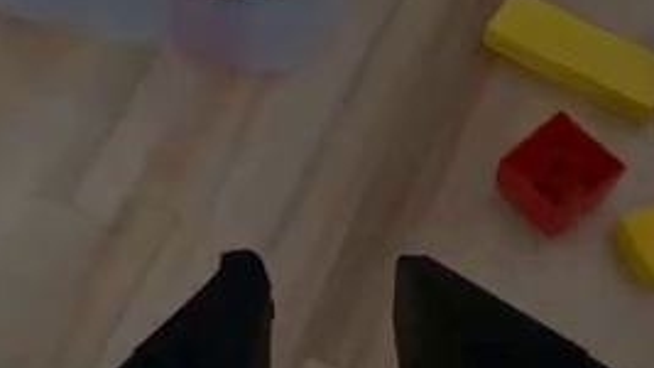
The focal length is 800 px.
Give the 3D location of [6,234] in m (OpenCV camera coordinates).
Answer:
(-0.136, 0.021, 0.326)

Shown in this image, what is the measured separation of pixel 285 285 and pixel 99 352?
76 millimetres

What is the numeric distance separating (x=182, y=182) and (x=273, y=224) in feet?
0.143

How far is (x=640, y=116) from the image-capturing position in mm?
317

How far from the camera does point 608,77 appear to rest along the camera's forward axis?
1.036ft

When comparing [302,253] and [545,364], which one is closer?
[545,364]

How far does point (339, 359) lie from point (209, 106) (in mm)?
123

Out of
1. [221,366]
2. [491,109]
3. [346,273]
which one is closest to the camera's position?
[221,366]

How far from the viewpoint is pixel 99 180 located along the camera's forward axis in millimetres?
333

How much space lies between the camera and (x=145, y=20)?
1.082 feet

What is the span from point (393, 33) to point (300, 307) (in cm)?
12.9

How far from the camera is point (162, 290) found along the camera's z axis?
1.018 ft

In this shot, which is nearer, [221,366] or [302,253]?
[221,366]

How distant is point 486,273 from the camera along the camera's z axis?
0.303 metres

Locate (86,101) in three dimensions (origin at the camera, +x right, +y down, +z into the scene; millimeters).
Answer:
(-109, -37, 350)

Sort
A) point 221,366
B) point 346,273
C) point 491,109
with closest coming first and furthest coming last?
point 221,366, point 346,273, point 491,109

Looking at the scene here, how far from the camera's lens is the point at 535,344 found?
80 mm

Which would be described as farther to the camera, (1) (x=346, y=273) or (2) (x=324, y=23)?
(2) (x=324, y=23)

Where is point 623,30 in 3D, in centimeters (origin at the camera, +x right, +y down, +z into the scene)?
(12.4, -6.5, 34.1)

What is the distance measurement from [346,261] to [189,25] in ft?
0.377

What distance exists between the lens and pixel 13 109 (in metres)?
0.351

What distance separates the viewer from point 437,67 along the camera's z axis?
34.2 centimetres

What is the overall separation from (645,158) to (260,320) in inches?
10.49
